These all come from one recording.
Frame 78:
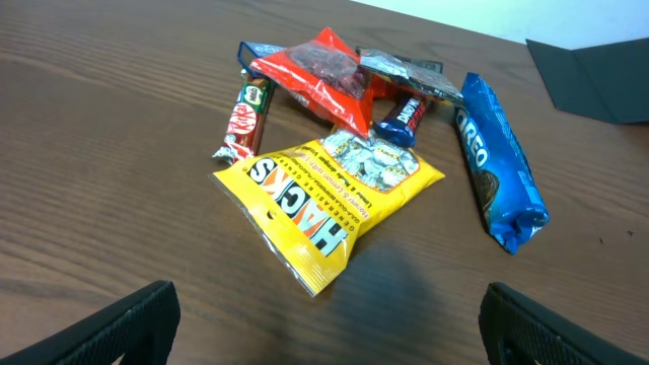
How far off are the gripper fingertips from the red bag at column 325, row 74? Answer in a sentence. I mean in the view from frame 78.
That's about 23.2 cm.
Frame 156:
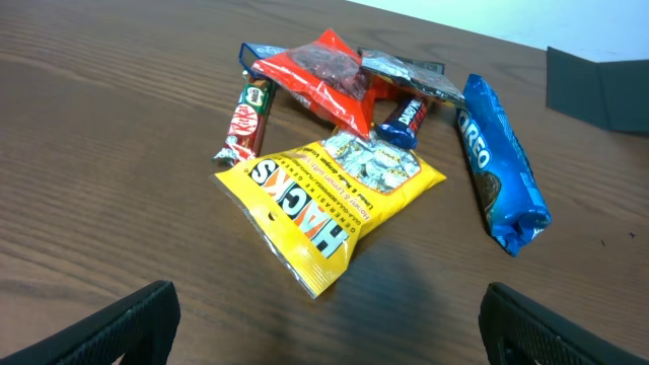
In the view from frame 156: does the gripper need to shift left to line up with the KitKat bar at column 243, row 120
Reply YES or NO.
YES
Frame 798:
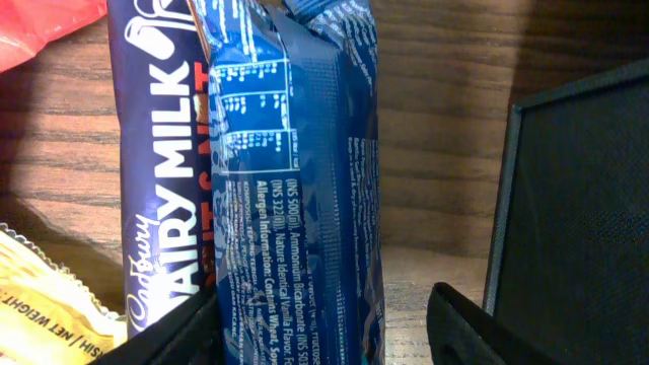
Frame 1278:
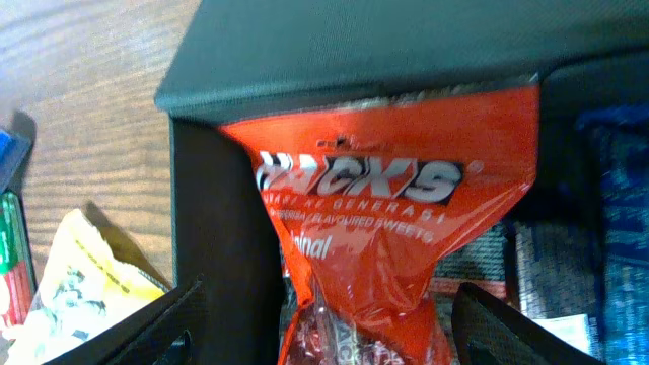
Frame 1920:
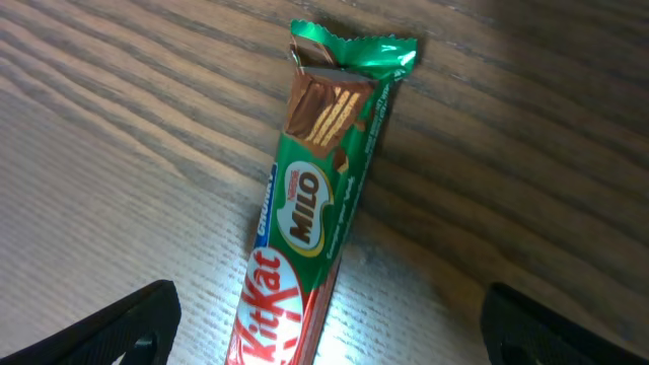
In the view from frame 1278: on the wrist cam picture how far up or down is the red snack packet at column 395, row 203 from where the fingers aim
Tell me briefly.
1.6 cm up relative to the gripper axis.
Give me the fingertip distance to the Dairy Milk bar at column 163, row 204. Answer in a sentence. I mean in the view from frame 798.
The Dairy Milk bar at column 163, row 204 is 5.2 cm away.
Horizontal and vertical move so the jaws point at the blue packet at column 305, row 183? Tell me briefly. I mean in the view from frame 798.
0.4 cm to the left and 4.1 cm up, roughly.
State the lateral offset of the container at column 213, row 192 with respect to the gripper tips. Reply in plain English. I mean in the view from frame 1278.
4.7 cm to the left to line up with the container at column 213, row 192.
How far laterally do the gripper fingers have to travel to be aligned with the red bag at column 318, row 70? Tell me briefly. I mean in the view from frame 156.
Best guess: 0.7 cm to the left.
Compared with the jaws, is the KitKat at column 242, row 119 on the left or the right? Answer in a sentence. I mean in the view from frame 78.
I'd say left.
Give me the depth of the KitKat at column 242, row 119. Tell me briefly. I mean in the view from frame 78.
Around 28.5 cm.
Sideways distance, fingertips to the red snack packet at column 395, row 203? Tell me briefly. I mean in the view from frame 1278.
Something like 2.5 cm to the right.
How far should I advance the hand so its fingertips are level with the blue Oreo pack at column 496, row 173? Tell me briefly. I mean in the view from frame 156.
17.6 cm forward.
